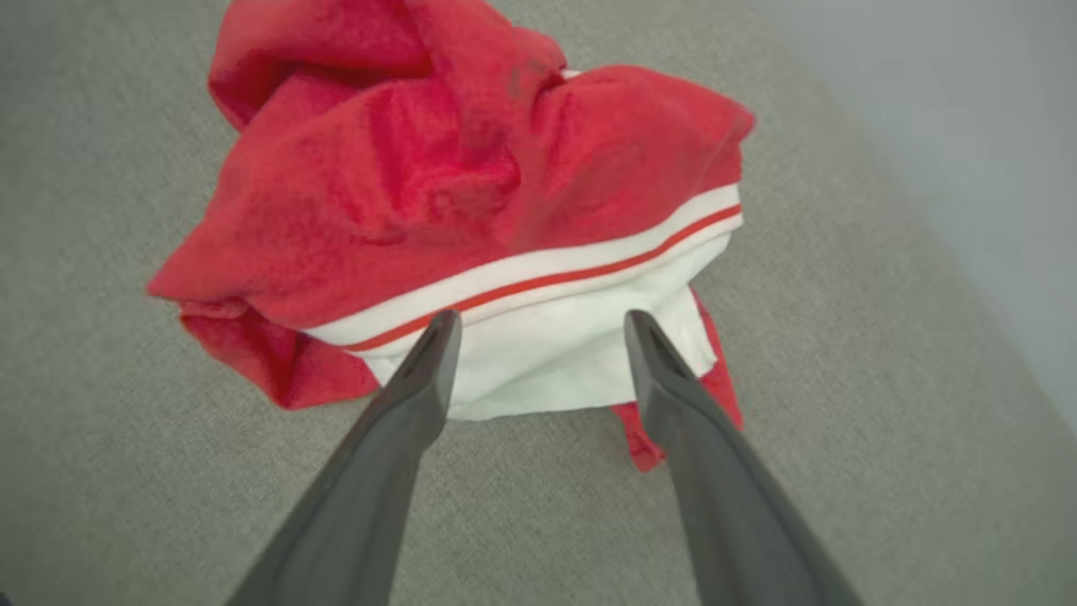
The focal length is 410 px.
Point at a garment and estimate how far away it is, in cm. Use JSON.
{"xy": [438, 169], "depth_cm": 11.5}
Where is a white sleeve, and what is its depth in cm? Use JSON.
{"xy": [546, 362], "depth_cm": 14.0}
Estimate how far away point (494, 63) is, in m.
0.102
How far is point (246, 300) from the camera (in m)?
0.116
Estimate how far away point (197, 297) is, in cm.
11.2
